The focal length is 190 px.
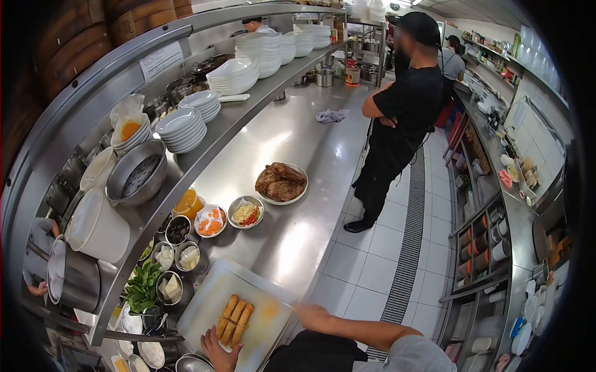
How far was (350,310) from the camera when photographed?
1222 mm

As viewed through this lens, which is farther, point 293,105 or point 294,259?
point 293,105

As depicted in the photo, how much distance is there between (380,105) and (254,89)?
0.52 m

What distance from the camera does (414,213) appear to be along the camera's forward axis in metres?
1.68

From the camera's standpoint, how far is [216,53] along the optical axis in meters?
2.67

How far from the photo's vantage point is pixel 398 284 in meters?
1.29

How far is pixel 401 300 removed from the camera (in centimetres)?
121.7

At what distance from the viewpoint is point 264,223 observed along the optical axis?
792 mm

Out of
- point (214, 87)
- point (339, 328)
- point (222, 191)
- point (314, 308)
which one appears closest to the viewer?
point (339, 328)

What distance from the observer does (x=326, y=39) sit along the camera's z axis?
2.941ft

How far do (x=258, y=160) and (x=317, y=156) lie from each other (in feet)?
2.30

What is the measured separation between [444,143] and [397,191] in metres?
1.56

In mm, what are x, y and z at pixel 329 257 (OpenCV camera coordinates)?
(338, 580, 1513)

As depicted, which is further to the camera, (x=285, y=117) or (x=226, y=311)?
(x=285, y=117)

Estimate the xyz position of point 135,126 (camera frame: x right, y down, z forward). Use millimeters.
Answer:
(-342, -138, 301)

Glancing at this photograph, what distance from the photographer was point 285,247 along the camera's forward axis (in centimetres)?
70.5

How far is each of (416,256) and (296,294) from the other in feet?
4.80

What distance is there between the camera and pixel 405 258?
1429 millimetres

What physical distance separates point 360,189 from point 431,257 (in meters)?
1.09

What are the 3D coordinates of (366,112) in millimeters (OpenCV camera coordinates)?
(354, -350, 778)

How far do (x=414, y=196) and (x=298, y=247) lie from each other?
177.9cm

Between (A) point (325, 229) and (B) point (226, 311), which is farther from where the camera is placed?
(A) point (325, 229)

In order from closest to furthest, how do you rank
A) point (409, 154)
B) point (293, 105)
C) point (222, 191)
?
1. point (409, 154)
2. point (293, 105)
3. point (222, 191)
